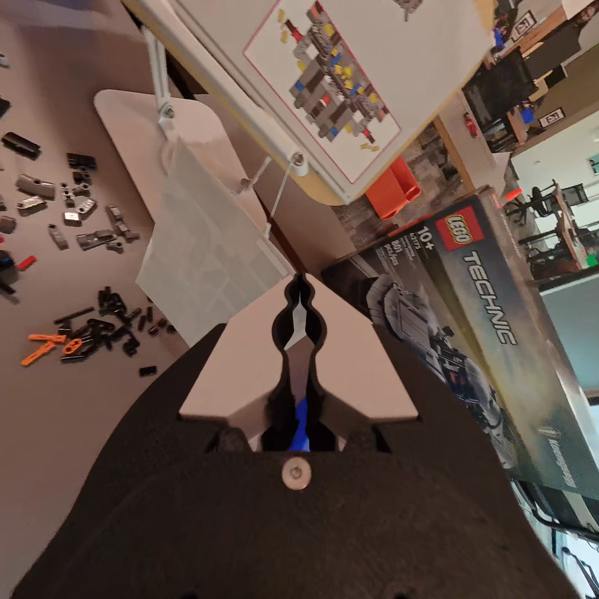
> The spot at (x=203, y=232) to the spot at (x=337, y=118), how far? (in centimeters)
About 17.8 centimeters apart.
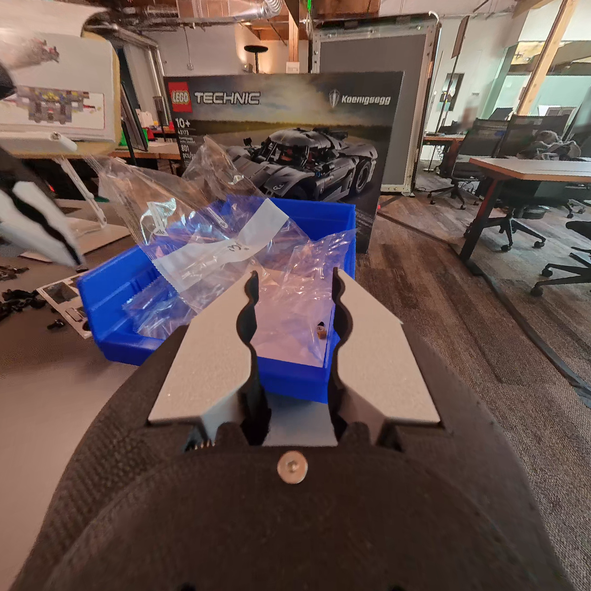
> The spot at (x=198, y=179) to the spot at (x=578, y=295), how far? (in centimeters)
About 245.8 centimeters apart.
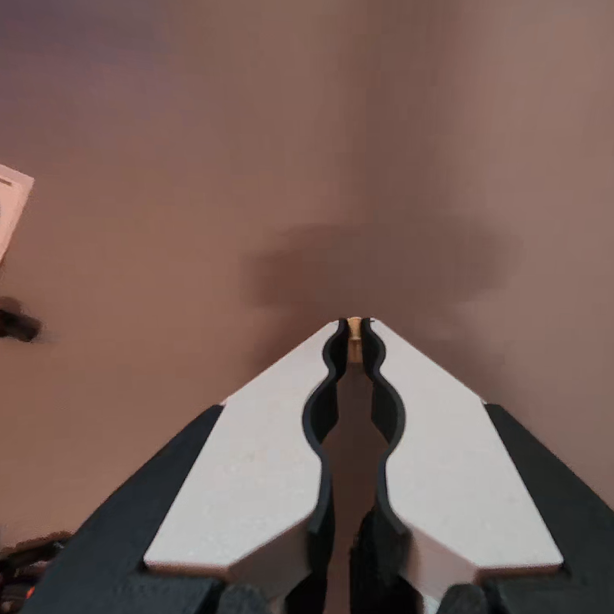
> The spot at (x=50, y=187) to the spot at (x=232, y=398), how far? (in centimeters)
About 10.8 centimeters apart.
